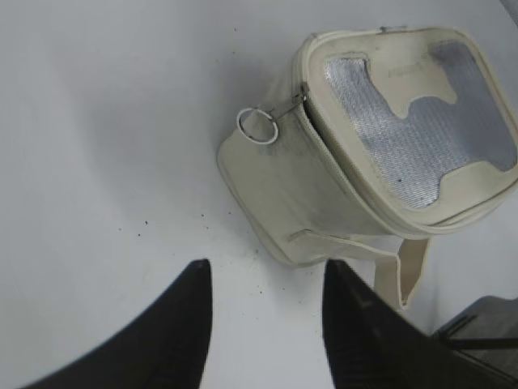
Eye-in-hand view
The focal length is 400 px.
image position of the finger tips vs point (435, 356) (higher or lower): Higher
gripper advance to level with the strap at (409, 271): 0.166 m
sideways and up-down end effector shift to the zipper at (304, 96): Right by 0.024 m; up by 0.035 m
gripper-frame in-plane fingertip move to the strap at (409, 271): Right by 0.114 m; down by 0.105 m
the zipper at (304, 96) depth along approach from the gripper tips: 0.134 m
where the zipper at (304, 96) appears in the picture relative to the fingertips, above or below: Above
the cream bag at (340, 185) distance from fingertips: 0.123 m
